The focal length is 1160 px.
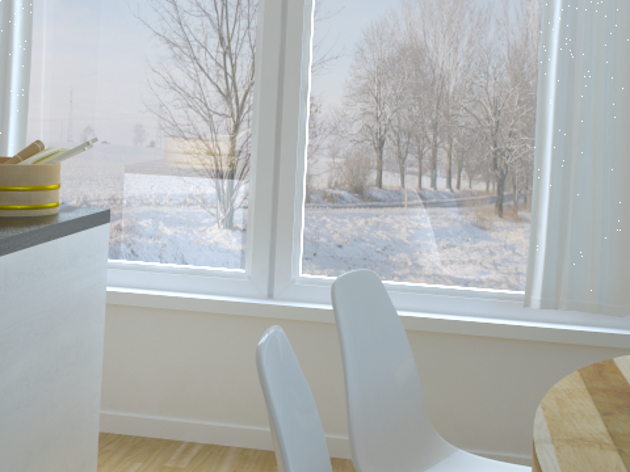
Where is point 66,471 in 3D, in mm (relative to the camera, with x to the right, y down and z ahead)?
(-666, 624, 3172)

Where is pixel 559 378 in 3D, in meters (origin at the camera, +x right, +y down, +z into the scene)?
(0.86, 0.49, 4.31)

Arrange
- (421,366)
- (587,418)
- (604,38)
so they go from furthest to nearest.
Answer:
(421,366) → (604,38) → (587,418)

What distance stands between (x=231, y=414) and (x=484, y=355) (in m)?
0.96

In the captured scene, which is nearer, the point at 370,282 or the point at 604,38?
the point at 370,282

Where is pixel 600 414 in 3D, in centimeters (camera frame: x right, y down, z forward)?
(53, 33, 229)

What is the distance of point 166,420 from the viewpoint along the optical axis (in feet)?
14.7

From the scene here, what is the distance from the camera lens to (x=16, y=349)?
2712mm

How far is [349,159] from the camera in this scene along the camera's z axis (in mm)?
4411

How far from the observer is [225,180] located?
4.47 meters

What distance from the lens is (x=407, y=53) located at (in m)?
4.34

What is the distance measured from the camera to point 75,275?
10.2 ft

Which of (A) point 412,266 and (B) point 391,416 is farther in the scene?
(A) point 412,266

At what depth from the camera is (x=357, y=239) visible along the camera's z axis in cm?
444

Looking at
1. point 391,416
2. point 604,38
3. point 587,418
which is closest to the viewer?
point 587,418

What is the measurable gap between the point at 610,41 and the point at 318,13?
3.49 feet

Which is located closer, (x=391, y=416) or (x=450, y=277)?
(x=391, y=416)

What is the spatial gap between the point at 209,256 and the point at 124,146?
1.78ft

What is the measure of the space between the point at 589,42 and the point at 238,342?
5.51 feet

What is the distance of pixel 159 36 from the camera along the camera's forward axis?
444 cm

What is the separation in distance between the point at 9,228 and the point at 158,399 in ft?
6.11

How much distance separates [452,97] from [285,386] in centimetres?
249

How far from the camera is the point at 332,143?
4412mm
